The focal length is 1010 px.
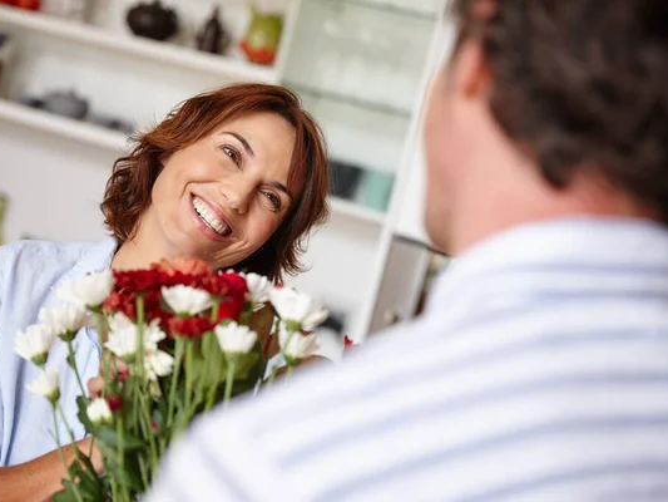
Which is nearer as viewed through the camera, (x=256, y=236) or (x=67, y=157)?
(x=256, y=236)

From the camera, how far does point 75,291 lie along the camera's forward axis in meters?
0.84

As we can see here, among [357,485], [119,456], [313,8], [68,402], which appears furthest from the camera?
[313,8]

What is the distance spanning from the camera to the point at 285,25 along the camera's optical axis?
3453 mm

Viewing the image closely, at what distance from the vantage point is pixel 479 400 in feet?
1.76

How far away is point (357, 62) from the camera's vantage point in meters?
3.47

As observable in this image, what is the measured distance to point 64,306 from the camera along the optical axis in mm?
866

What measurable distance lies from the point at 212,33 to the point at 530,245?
3042 mm

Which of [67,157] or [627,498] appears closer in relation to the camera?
[627,498]

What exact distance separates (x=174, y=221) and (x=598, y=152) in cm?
113

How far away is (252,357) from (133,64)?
9.98ft

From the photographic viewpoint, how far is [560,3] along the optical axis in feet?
1.90

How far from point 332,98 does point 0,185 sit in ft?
4.42

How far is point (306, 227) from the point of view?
177 centimetres

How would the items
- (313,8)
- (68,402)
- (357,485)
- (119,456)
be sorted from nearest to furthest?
(357,485) < (119,456) < (68,402) < (313,8)

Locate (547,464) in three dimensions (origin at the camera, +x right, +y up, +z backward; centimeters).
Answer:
(11, -11, -53)

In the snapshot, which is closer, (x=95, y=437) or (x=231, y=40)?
(x=95, y=437)

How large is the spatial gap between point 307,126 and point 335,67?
5.91ft

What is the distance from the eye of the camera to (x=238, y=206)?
64.2 inches

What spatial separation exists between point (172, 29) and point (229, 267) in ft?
6.45

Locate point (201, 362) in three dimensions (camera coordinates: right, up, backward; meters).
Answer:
(-0.11, -0.09, -0.84)

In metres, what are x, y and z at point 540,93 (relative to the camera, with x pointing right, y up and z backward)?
(0.12, 0.09, -0.59)

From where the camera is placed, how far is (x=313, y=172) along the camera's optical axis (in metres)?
1.72
